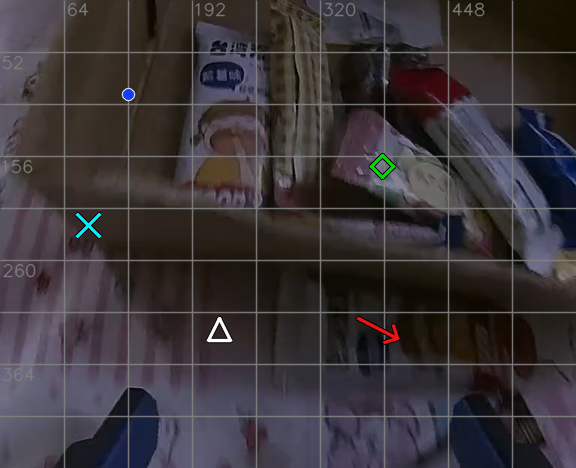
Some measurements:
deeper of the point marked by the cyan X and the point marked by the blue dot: the point marked by the blue dot
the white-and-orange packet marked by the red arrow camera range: 7.3 inches
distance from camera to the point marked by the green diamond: 6.8 inches
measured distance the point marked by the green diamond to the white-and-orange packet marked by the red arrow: 2.8 inches
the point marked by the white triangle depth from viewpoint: 6.5 inches
